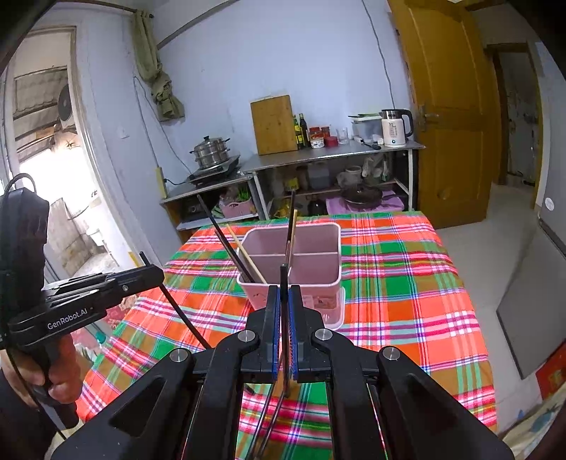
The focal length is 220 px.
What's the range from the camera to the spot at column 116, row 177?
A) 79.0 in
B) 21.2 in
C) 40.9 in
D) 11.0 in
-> C)
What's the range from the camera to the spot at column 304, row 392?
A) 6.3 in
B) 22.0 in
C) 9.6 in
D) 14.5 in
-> C)
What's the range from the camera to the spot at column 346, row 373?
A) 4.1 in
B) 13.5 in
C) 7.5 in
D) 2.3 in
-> D)
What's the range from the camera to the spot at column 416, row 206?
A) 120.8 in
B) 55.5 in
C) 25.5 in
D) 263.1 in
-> B)
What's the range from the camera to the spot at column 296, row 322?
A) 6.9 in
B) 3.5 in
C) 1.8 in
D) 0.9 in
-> B)
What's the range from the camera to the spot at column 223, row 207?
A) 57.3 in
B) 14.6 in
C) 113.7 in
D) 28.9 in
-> A)
